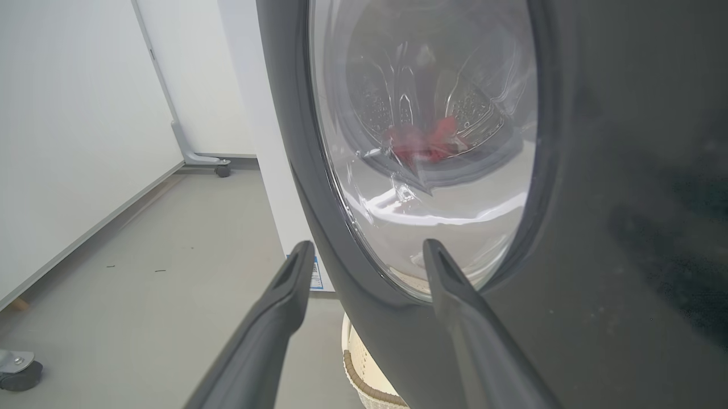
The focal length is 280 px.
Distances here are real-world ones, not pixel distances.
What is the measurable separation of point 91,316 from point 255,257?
0.373m

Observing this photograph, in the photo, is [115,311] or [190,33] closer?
[115,311]

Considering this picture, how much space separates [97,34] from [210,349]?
90.2 centimetres

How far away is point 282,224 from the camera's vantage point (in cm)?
50.2

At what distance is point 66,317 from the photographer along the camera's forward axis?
0.581 meters

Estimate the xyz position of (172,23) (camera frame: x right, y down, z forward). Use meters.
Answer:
(-0.609, -0.564, 0.833)

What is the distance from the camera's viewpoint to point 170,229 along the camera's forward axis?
0.841 metres

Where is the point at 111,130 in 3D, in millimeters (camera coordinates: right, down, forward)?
(-758, -212, 789)

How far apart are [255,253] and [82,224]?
0.494 meters

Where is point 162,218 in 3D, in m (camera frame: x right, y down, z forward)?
(-0.664, 0.060, 0.889)

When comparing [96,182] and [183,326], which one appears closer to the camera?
[183,326]

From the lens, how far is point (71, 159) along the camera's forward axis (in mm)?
682

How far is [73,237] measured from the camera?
69.7 centimetres

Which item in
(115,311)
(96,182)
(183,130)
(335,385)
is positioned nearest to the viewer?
(335,385)

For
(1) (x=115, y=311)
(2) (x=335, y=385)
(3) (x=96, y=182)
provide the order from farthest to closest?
(3) (x=96, y=182), (1) (x=115, y=311), (2) (x=335, y=385)

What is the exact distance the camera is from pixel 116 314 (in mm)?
591

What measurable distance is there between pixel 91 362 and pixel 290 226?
18.75 inches

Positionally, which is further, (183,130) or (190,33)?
(183,130)

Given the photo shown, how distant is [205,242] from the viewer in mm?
787

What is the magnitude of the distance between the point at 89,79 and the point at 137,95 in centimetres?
15.8

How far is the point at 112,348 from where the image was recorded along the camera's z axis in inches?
20.63

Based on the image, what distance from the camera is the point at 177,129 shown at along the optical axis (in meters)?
1.040

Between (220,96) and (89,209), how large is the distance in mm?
523
